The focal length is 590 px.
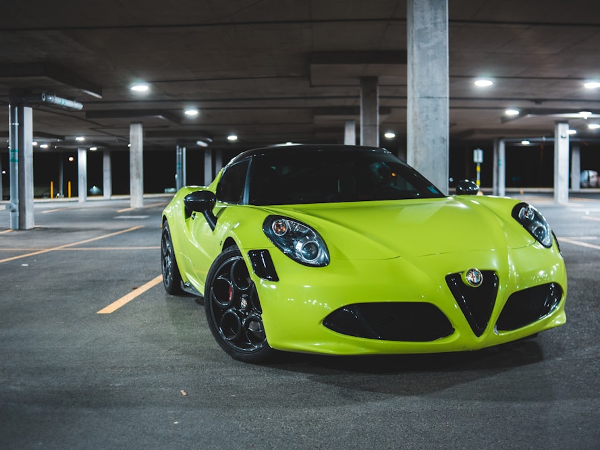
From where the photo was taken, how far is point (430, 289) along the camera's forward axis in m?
2.96

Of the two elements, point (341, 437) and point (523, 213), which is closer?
point (341, 437)

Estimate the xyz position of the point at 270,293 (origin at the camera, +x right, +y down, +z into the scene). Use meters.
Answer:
(-0.16, 0.36, 3.10)

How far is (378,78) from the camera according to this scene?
51.6 feet

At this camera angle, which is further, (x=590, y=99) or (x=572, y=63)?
(x=590, y=99)

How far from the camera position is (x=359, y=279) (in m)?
2.96

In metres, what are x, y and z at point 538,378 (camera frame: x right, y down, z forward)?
(1.26, 0.81, 3.17)

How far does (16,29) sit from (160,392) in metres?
9.68

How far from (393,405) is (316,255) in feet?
2.75

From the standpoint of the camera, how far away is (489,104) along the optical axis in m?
22.3

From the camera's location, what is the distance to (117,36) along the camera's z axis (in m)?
11.1

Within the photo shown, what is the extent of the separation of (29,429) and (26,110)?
1516 cm

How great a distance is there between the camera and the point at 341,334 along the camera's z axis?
9.78 feet

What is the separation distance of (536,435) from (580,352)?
1431 mm

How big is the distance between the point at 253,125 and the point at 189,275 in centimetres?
2486

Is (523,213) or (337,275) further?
(523,213)

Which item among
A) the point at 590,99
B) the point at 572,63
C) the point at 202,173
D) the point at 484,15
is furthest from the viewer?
the point at 202,173

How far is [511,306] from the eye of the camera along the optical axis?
3.14m

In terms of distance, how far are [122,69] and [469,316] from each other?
13.2 m

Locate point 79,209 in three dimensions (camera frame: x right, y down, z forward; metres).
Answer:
(-9.57, -0.67, 25.56)

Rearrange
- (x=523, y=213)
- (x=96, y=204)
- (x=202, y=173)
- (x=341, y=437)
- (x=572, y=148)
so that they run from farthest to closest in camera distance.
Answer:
(x=202, y=173), (x=572, y=148), (x=96, y=204), (x=523, y=213), (x=341, y=437)

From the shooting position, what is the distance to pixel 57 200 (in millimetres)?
41481

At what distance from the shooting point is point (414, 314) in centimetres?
297
